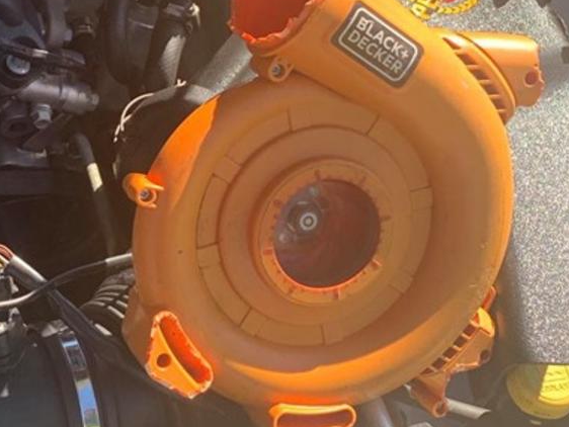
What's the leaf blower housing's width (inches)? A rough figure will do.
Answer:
~8in.
